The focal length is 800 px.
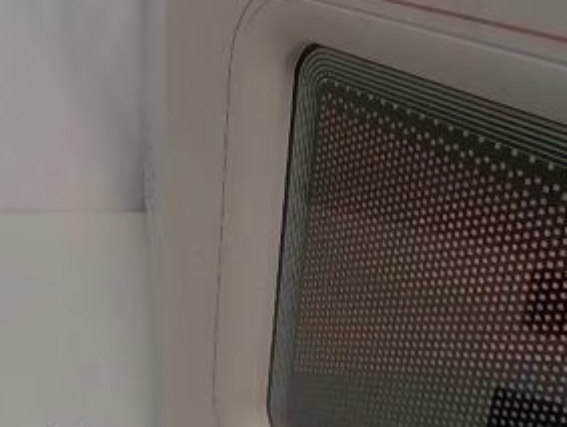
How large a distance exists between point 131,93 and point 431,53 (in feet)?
1.284

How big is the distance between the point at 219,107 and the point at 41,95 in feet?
1.096

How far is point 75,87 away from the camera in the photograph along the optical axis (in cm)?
52.8

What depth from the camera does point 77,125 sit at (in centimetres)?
54.0

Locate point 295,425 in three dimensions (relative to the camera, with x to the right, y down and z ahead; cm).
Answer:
(0.3, 6.4, 24.6)

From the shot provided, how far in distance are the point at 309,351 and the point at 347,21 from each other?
97 millimetres

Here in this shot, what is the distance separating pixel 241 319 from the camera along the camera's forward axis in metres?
0.250

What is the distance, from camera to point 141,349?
42.0cm

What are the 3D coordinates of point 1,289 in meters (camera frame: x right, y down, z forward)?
(-0.167, 0.045, 0.458)

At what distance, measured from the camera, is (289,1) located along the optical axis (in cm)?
19.6

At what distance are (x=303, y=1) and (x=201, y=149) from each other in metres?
0.064

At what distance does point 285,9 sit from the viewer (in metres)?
0.198

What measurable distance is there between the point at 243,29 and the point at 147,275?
0.303 metres

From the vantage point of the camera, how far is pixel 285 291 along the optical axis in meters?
0.237

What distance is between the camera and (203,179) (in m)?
0.242

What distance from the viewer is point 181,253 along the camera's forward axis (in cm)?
26.2

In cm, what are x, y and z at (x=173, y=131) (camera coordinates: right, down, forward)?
(-3.5, -2.6, 24.9)
